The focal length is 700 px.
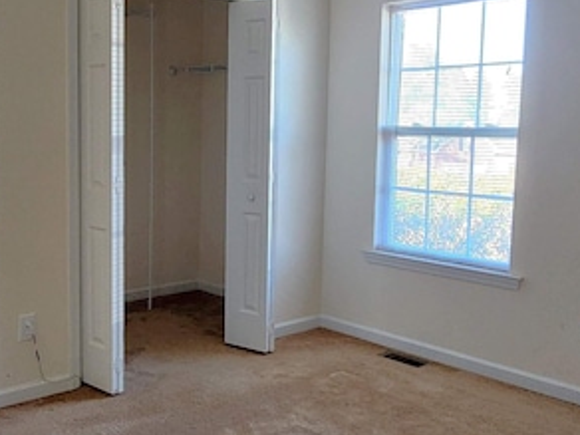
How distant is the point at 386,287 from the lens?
4.55 m

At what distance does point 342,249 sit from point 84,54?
2.17 metres

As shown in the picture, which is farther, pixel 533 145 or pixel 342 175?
pixel 342 175

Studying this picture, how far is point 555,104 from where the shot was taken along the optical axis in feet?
12.2

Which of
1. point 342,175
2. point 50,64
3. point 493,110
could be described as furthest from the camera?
point 342,175

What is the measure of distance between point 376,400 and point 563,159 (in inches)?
61.1

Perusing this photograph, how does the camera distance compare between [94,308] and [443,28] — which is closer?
[94,308]

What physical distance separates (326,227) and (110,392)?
6.41 ft

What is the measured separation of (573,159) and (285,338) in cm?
206

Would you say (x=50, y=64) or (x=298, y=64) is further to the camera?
(x=298, y=64)

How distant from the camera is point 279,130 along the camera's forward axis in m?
4.51

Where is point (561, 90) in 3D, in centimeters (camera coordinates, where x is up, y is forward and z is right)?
(65, 368, 137)

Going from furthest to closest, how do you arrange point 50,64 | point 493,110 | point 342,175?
point 342,175, point 493,110, point 50,64

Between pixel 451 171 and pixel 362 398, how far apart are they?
4.72 feet

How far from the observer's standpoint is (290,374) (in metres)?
3.96

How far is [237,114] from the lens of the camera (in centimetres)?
430

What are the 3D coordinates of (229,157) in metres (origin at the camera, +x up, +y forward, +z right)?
(0.38, 4.38, -0.39)

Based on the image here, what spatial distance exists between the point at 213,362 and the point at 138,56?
256cm

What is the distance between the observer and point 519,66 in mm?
3860

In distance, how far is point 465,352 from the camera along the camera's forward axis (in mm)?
4180

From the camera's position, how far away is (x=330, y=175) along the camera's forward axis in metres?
4.81

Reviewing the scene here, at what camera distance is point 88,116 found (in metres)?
3.47

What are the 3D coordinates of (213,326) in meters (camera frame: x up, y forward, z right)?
(-0.76, 4.87, -0.54)
